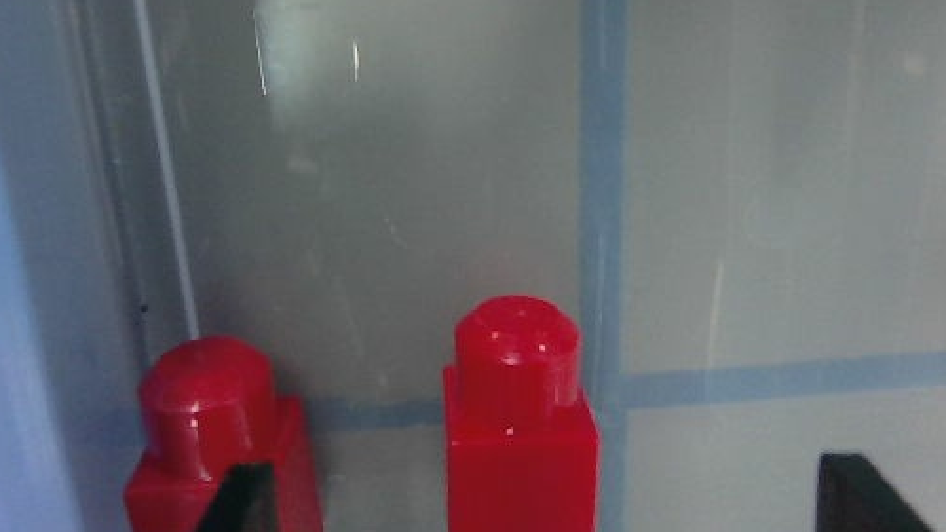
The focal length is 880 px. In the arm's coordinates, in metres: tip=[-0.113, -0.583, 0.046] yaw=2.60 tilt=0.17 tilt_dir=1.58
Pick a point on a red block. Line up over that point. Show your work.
Red block: pixel (525, 443)
Spot straight below the gripper: (526, 425)
Gap right in the picture ≈ 0.000 m
Gap up in the picture ≈ -0.004 m
Picture right, in the arm's axes = (cos(yaw), sin(yaw)) = (cos(2.60), sin(2.60)) = (-0.857, 0.516)
Picture up, in the arm's axes = (-sin(yaw), cos(yaw)) = (-0.516, -0.857)
Move = gap right × picture right + gap up × picture up = 0.000 × (-0.857, 0.516) + (-0.004) × (-0.516, -0.857) = (0.002, 0.003) m
New position = tip + move = (-0.113, -0.583) + (0.002, 0.003) = (-0.111, -0.580) m
Distance to move = √(0.002² + 0.003²) = 0.004 m
Already lined up (within 0.02 m)? 0.004 < 0.02, so yes
